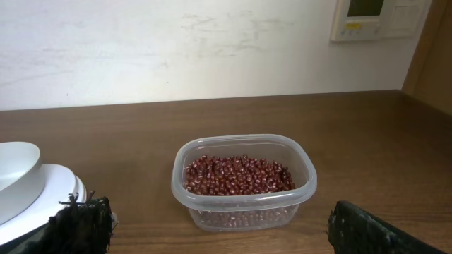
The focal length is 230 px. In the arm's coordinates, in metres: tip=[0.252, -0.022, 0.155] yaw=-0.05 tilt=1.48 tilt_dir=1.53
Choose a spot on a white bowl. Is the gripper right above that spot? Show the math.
White bowl: at (22, 176)
Where the gripper would land: below the picture
Error right in the picture ≈ -0.219 m
Error up in the picture ≈ 0.118 m
Picture right, in the arm's axes = (cos(yaw), sin(yaw)) = (cos(-0.05), sin(-0.05)) = (0.999, -0.050)
Picture up, in the arm's axes = (-sin(yaw), cos(yaw)) = (0.050, 0.999)
Move = error right × picture right + error up × picture up = -0.219 × (0.999, -0.050) + 0.118 × (0.050, 0.999) = (-0.213, 0.129) m
Goal = tip + move = (0.252, -0.022) + (-0.213, 0.129) = (0.039, 0.107) m
Distance to move = √((-0.213)² + 0.129²) = 0.249 m
Lined up (within 0.02 m)? 0.249 ≥ 0.02, so no
